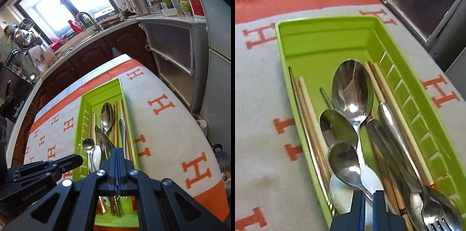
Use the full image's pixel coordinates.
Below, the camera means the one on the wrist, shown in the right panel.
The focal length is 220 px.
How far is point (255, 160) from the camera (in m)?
0.172
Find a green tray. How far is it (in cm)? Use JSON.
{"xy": [336, 30], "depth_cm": 22.5}
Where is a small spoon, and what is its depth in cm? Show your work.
Pixel: (345, 164)
Opposite edges: (336, 176), (360, 168)
Span in the image = √((360 - 336)² + (176 - 168)²) = 25 px
Physical span ≈ 1.9 cm
Distance from the camera = focal length · physical span / span in the image = 220 · 1.9 / 25 = 16.7 cm
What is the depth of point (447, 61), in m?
0.713
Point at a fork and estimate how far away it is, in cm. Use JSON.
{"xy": [442, 226], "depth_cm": 17.3}
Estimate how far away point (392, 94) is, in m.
0.234
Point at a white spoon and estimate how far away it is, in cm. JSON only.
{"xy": [340, 194], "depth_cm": 16.0}
